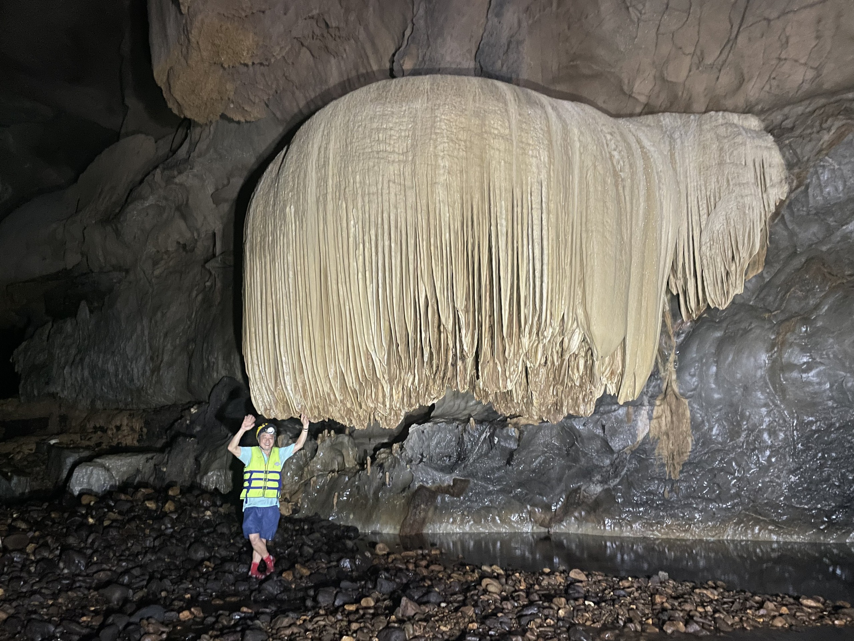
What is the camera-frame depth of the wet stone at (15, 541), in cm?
423.8
